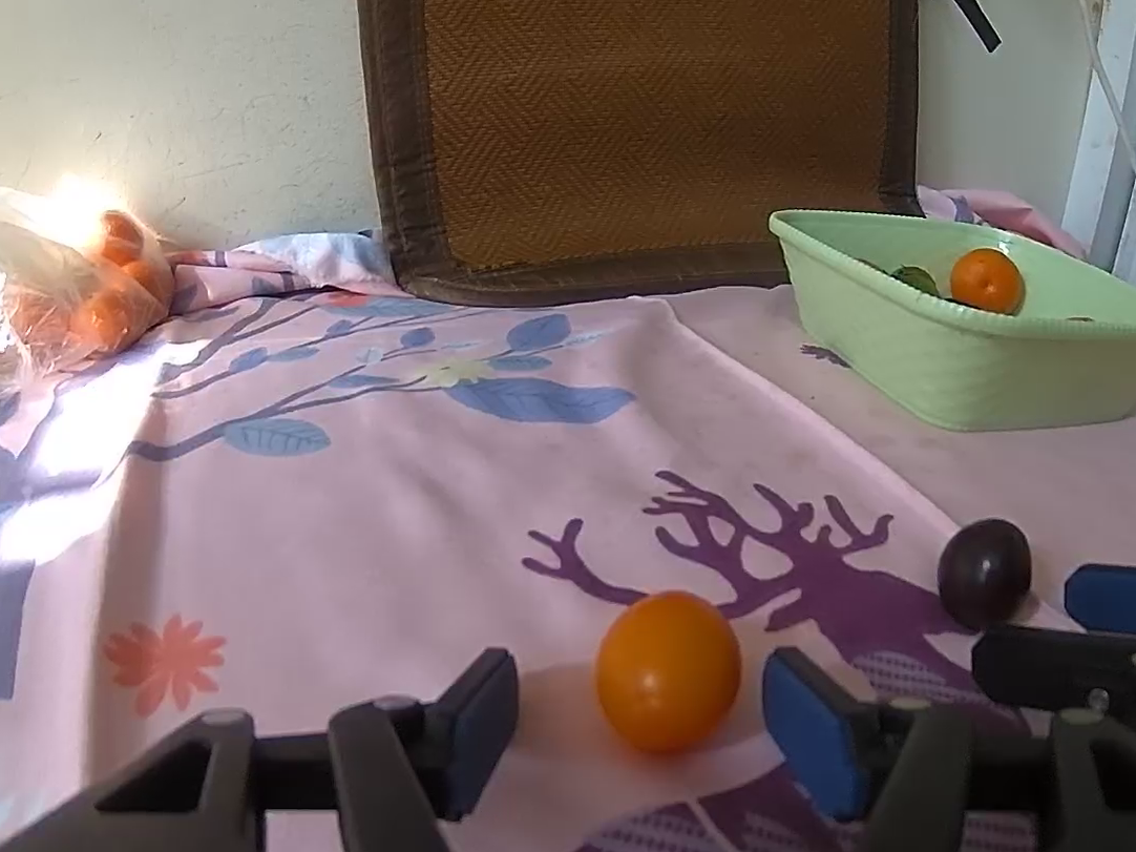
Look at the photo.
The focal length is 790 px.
Compared with the cloth near (340, 518), is the orange near (668, 671) farther from the camera or closer to it?
closer
I need the cloth near (340, 518) at the orange near (668, 671). Do I move it left or right in the picture?
right
Would the robot find the orange near (668, 671) too wide for its fingers, which open to 0.014 metres?
yes
The cloth near (340, 518) doesn't move. Which direction in the frame, up or down, does the orange near (668, 671) have to travel to reach it?
up
